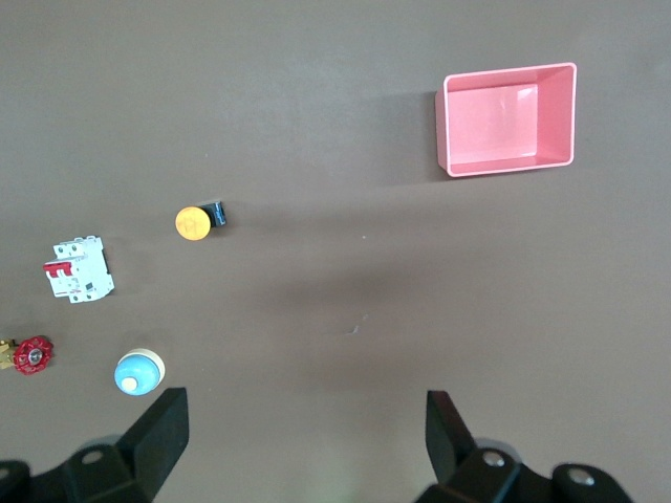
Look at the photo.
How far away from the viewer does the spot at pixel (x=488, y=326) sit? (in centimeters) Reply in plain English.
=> From the lens, the spot at pixel (x=488, y=326) is about 58.4 cm away.
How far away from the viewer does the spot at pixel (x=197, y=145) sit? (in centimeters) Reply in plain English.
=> From the lens, the spot at pixel (x=197, y=145) is about 51.5 cm away.
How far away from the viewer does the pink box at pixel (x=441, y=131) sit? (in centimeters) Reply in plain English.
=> From the lens, the pink box at pixel (x=441, y=131) is about 48.1 cm away.
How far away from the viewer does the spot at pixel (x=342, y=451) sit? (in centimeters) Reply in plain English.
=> From the lens, the spot at pixel (x=342, y=451) is about 63.3 cm away.
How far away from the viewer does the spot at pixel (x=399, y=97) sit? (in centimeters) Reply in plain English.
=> From the lens, the spot at pixel (x=399, y=97) is about 50.6 cm away.
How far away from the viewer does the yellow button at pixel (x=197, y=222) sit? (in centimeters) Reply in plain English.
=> From the lens, the yellow button at pixel (x=197, y=222) is about 46.3 cm away.
